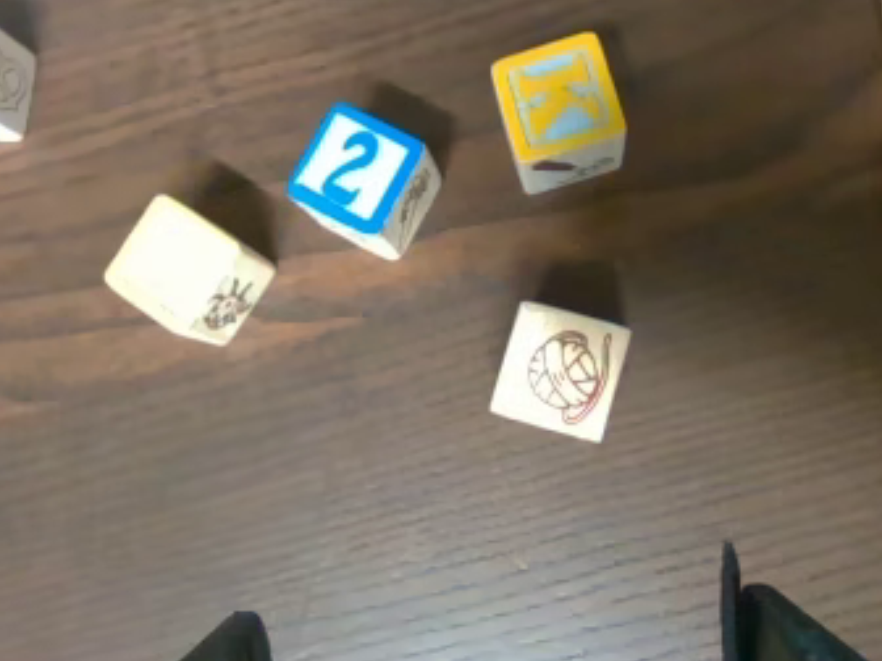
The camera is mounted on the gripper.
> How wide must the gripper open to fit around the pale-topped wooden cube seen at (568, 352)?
Something like 3.0 centimeters.
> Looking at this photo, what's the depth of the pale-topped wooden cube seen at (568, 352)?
The depth is 22.1 centimeters.
